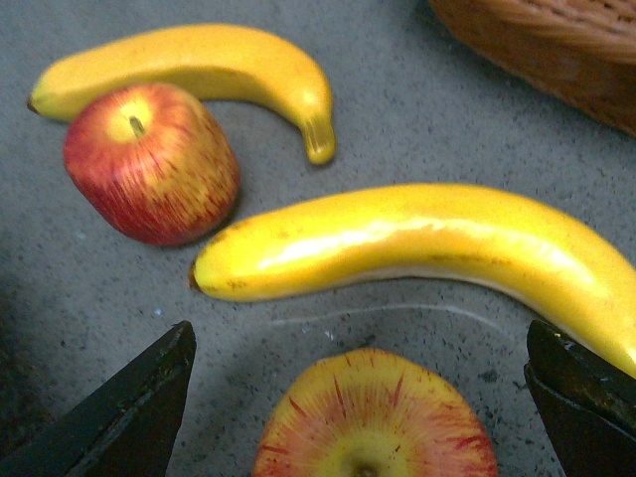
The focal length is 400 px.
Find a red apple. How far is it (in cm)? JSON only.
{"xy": [373, 428], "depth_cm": 10.0}
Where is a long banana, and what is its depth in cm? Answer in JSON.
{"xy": [418, 243], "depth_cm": 15.7}
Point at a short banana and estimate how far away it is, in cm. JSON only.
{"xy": [190, 64], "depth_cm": 22.5}
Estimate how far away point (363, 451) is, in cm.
9.9
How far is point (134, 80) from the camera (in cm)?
22.8
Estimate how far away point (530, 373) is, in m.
0.096
